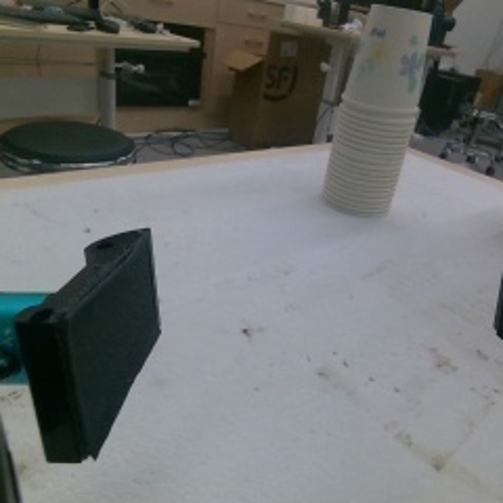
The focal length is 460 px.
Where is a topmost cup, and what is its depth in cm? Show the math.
Position in the image: (384, 84)
Endpoints: (359, 49), (424, 65)
Size in pixels = √((424 - 359)² + (65 - 49)²) = 67 px
Real size ≈ 5.8 cm
Depth = focal length · real size / size in pixels = 460 · 5.8 / 67 = 39.8 cm
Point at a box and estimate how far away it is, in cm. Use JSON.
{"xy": [279, 78], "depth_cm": 266.4}
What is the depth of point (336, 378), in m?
0.241
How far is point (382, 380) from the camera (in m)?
0.245
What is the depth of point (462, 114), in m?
3.573
